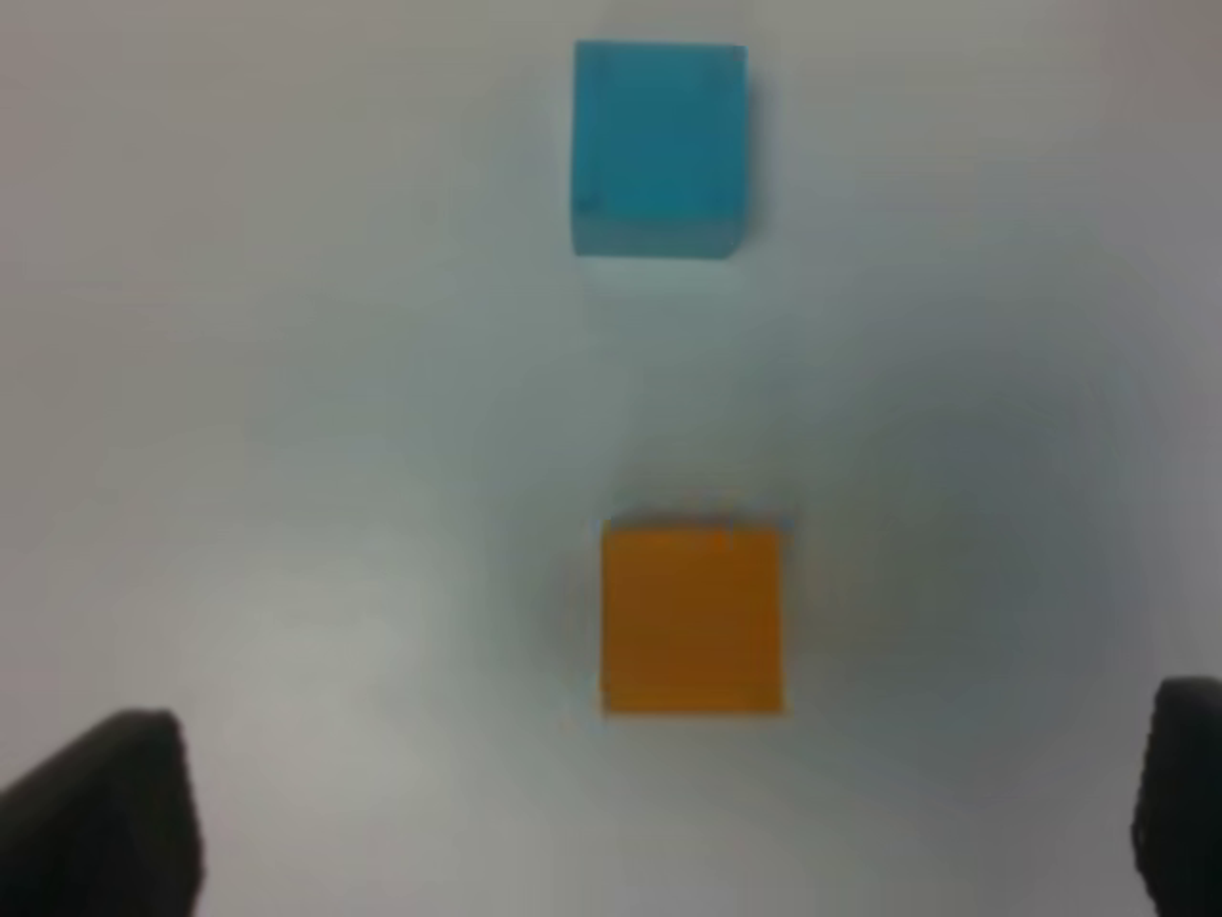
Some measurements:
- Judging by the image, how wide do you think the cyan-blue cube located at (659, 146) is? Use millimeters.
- ~39 mm
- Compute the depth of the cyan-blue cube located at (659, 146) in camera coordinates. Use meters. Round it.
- ~0.26 m
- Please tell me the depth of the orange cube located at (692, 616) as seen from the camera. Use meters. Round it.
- ~0.25 m
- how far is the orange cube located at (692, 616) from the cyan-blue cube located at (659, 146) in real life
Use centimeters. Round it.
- ~10 cm
